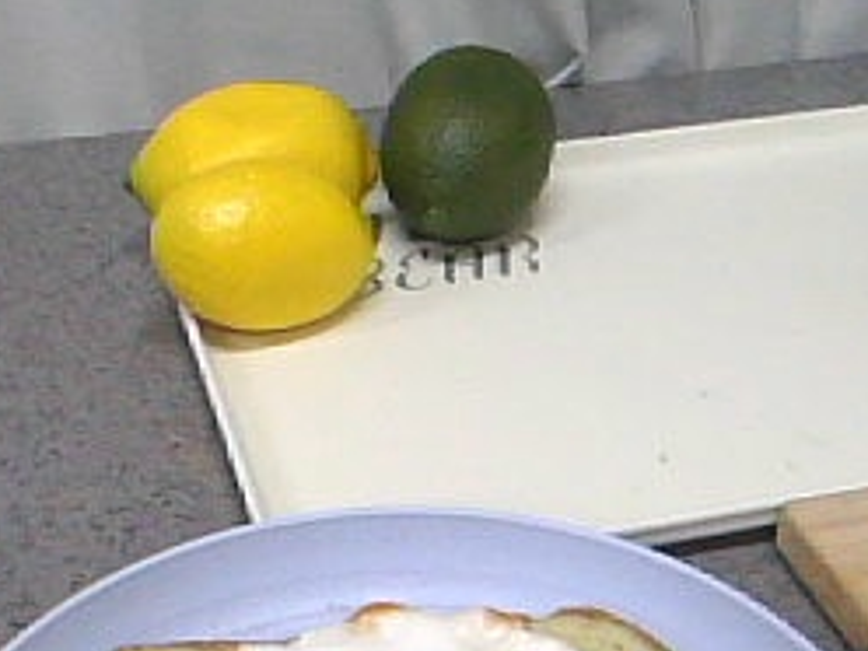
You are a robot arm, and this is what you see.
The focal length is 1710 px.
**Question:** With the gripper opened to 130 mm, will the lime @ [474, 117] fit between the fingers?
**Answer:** Yes.

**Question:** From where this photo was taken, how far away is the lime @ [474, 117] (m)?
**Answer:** 0.626

